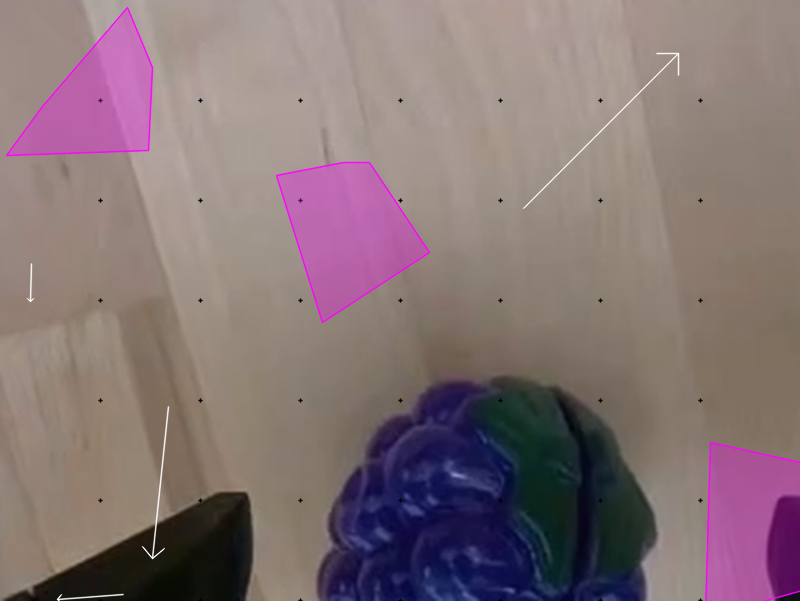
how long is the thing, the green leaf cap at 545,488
0.033m

